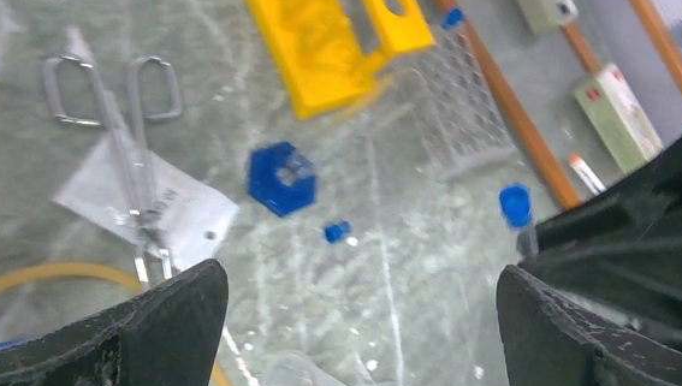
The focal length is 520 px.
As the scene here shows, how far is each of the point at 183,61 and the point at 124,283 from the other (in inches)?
6.28

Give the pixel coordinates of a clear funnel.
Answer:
(336, 381)

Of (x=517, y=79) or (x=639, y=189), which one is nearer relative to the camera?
(x=639, y=189)

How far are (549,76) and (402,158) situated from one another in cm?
24.7

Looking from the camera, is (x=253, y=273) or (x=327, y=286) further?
(x=327, y=286)

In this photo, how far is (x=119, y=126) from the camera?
346mm

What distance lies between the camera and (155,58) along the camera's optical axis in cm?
37.0

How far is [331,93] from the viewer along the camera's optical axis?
41.6cm

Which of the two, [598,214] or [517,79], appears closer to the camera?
[598,214]

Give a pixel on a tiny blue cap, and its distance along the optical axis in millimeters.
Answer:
[336,231], 389 millimeters

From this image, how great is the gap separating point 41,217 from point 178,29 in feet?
0.525

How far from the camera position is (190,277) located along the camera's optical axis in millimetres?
127

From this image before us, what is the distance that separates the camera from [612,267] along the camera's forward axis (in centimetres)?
21.0

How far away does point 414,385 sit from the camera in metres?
0.397

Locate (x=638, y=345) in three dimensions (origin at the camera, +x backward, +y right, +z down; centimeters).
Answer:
(-8.4, 5.1, 2.6)

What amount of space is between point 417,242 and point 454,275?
46 millimetres

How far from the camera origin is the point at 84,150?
1.092 feet

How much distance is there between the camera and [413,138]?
463 mm

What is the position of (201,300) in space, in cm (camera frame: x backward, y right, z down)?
(-12.8, -3.4, 2.6)
